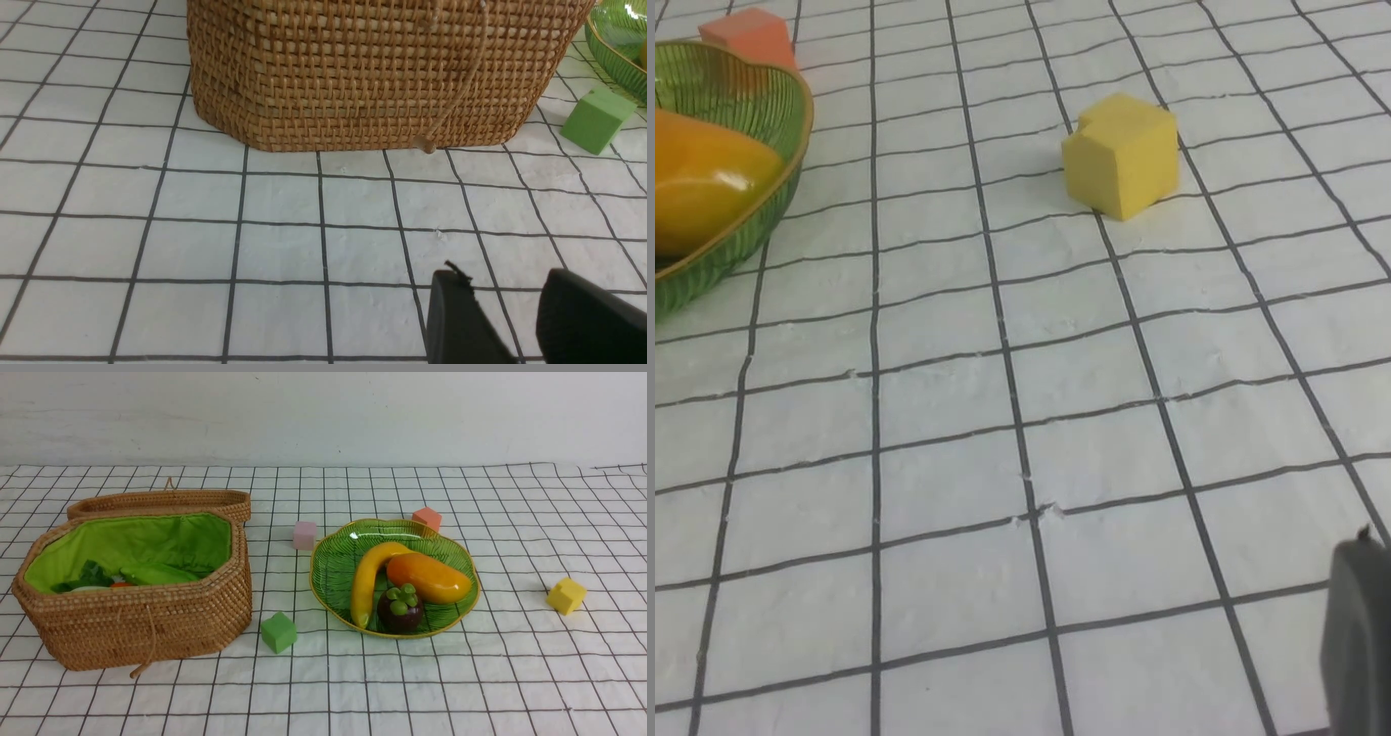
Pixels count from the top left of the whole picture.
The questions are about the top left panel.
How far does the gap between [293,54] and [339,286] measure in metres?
0.128

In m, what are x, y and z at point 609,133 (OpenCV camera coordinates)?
(0.209, -0.040, 0.338)

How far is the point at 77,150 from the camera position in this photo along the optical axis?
0.913 feet

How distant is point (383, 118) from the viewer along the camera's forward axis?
0.295m

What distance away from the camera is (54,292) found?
0.700 ft

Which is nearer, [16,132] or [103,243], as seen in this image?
[103,243]

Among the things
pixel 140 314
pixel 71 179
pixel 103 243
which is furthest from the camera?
pixel 71 179

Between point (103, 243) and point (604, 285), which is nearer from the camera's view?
point (103, 243)

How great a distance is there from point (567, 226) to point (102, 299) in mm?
271

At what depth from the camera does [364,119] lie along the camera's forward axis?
0.293 m

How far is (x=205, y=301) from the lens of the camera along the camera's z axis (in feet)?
0.722

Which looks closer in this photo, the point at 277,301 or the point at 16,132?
the point at 277,301

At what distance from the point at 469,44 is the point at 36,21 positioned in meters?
0.339

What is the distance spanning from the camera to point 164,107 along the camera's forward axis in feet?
1.042

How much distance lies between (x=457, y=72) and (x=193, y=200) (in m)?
0.175

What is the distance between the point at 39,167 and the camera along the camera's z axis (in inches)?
10.43

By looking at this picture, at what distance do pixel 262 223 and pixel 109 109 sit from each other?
141 mm

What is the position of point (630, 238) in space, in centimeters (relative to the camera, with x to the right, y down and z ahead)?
(19.6, 3.3, 29.4)

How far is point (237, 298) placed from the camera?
223 mm

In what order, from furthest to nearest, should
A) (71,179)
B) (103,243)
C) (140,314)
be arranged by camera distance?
1. (71,179)
2. (103,243)
3. (140,314)

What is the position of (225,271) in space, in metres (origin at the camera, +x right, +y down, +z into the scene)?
(-0.051, 0.043, 0.234)

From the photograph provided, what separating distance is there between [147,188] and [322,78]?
120mm

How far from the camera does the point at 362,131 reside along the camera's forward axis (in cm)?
30.0
